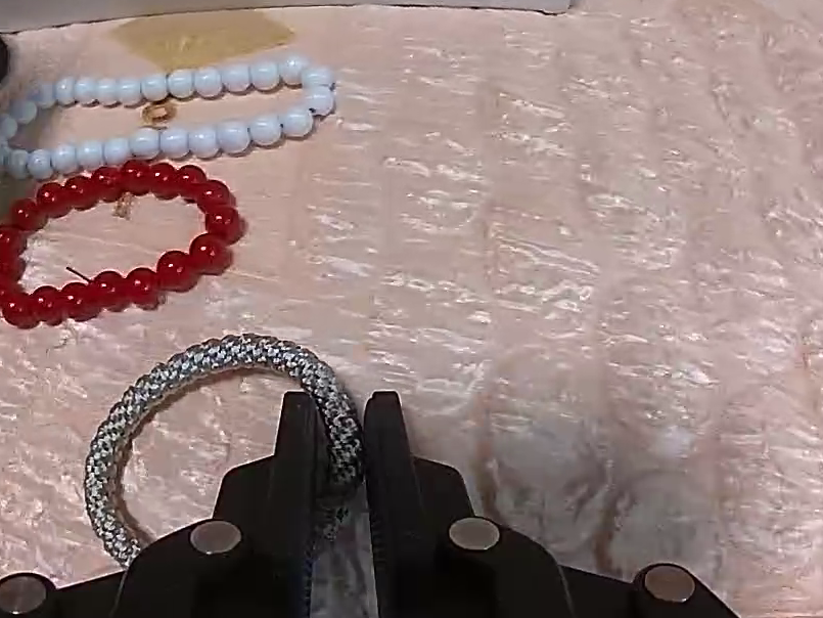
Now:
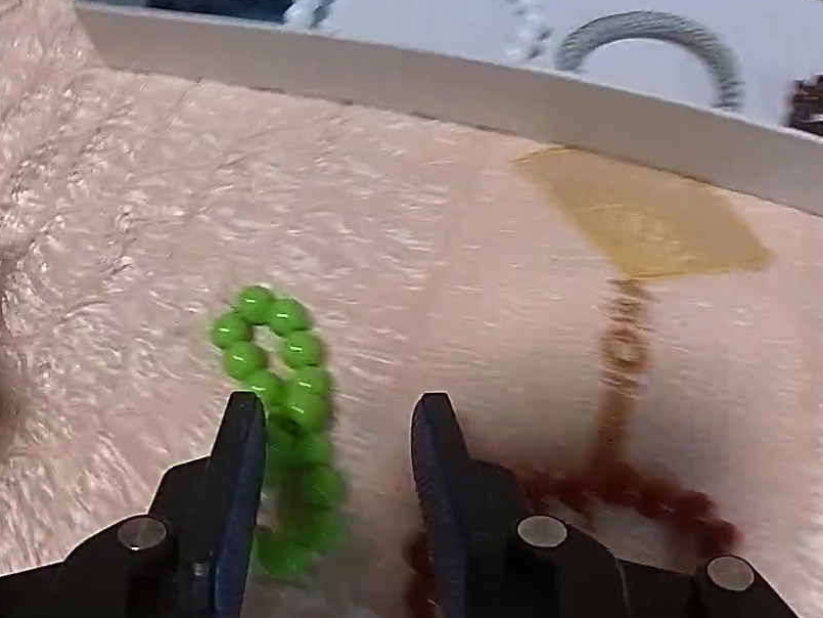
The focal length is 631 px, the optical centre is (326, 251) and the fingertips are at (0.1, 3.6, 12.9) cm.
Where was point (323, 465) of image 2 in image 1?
out of view
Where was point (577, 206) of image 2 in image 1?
[144, 44]
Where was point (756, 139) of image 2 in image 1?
out of view
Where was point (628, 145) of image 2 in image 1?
out of view
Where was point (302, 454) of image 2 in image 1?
out of view
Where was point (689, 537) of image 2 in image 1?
[198, 208]
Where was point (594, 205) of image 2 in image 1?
[157, 40]
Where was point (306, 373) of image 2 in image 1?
out of view
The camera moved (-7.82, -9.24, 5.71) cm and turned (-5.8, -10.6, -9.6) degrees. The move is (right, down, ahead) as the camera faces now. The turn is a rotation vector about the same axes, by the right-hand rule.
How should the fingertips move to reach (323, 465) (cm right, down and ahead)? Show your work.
Match in image 1: out of view, so can't triangulate
Estimated depth ~ 13.2 cm
Right of the camera ~ -0.1 cm
Down from the camera ~ 4.7 cm
From the fingertips = (right, down, depth) - fingertips = (-0.1, 4.7, 13.2) - (0.1, 3.6, 12.9) = (-0.2, 1.1, 0.3) cm
Between the fingers? maybe
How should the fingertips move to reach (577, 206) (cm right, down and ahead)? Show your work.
Match in image 1: (144, 44)
Lens distortion: too large to triangulate
Estimated depth ~ 15.7 cm
Right of the camera ~ 6.6 cm
Down from the camera ~ -1.2 cm
From the fingertips = (right, down, depth) - fingertips = (6.6, -1.2, 15.7) - (0.1, 3.6, 12.9) = (6.5, -4.8, 2.8) cm
Between the fingers? no
